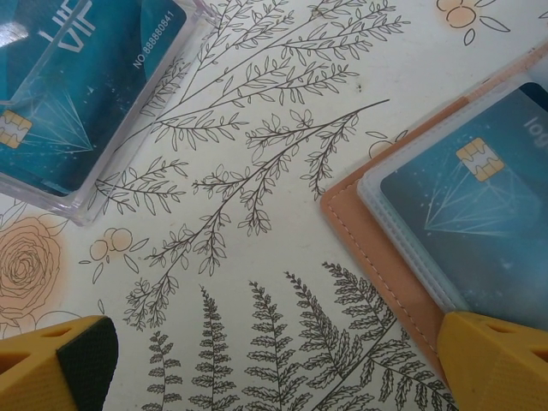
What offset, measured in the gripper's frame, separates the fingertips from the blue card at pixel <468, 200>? 0.055 meters right, 0.032 meters up and 0.018 meters forward to get there.
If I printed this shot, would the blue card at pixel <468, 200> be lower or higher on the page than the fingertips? The blue card at pixel <468, 200> is higher in the shot.
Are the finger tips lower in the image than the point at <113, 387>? No.
